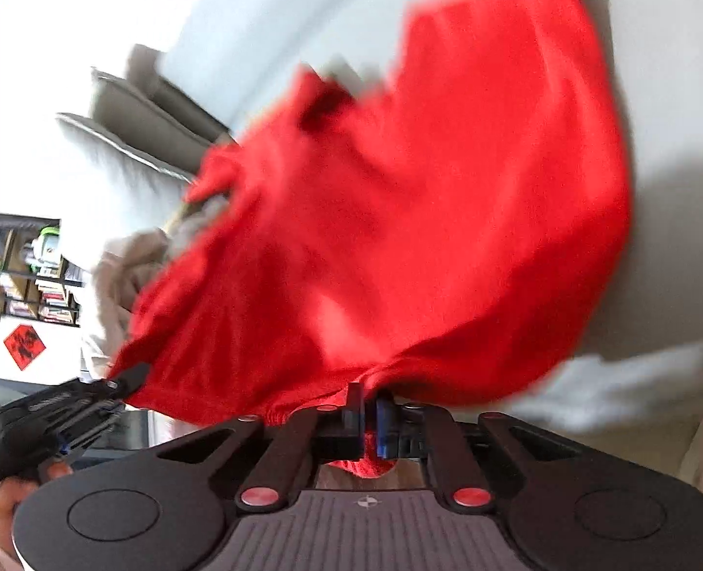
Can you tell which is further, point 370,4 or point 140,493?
point 370,4

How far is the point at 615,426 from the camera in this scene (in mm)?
135

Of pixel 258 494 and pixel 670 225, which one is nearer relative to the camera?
pixel 258 494

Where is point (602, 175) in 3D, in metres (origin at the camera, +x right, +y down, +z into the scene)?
(0.112, -0.051, 0.130)

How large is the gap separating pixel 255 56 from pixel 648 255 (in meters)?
0.79

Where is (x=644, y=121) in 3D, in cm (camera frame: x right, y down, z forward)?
(15.5, -9.2, 13.3)

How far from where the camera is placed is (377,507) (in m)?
0.05

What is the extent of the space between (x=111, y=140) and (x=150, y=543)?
91.2 cm

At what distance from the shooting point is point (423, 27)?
223 millimetres

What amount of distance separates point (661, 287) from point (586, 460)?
0.417 feet

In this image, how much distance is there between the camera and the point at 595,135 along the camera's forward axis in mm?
133

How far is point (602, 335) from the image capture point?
5.87 inches

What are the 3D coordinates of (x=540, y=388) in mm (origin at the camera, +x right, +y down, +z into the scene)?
(98, 53, 165)

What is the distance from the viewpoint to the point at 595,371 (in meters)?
0.15

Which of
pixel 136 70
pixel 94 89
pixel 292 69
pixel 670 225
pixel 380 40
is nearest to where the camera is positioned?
pixel 670 225

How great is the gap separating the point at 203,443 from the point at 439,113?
0.763ft

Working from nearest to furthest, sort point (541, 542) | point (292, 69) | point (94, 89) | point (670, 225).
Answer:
point (541, 542) < point (670, 225) < point (292, 69) < point (94, 89)

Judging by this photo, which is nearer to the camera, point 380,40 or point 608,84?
point 608,84

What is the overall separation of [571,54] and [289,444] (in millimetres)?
227

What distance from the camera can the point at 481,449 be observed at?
77mm

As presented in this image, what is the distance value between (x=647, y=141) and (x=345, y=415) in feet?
0.65

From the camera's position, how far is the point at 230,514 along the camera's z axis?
0.05 meters

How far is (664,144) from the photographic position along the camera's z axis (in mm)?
124
